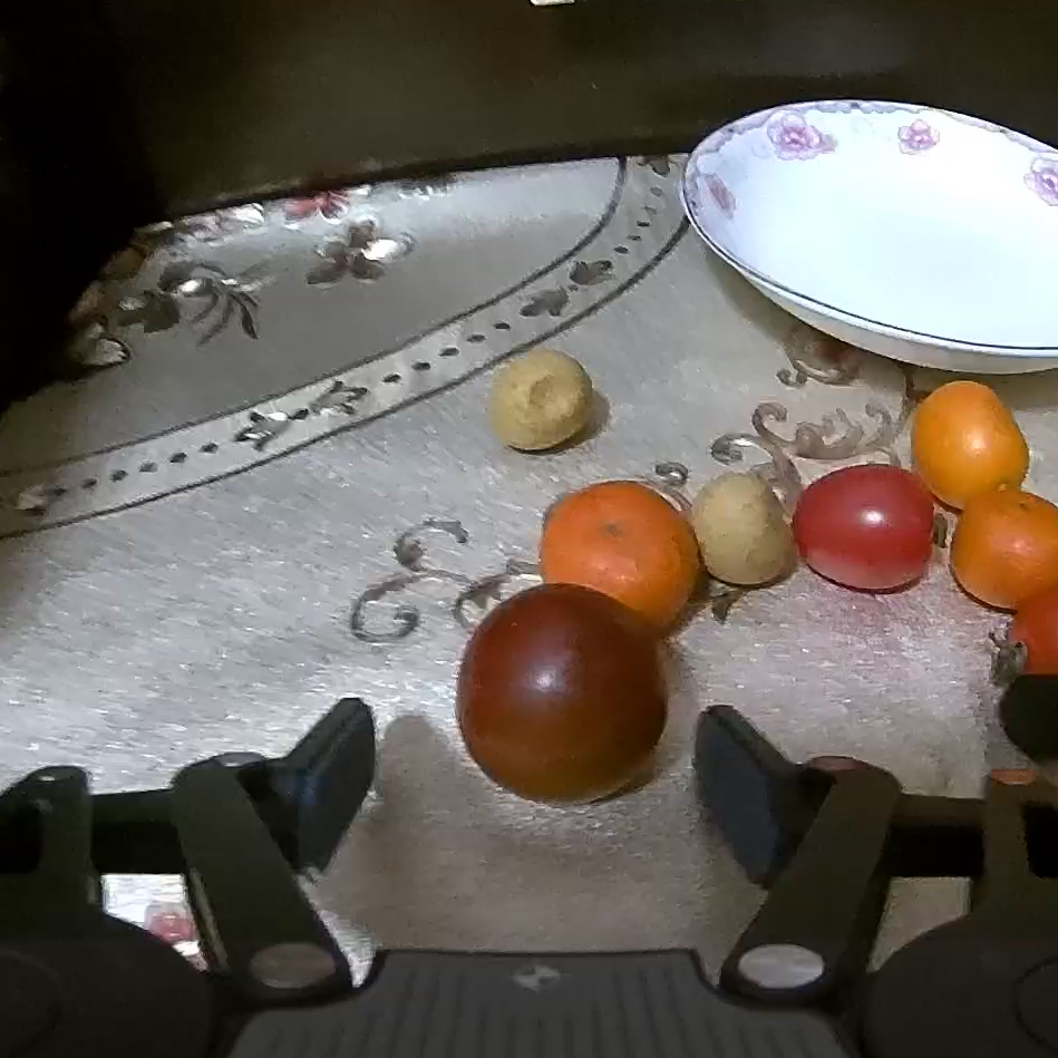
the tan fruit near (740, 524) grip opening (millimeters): 21
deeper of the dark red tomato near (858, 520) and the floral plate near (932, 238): floral plate
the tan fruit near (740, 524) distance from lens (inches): 7
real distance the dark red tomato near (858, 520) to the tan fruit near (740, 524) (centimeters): 3
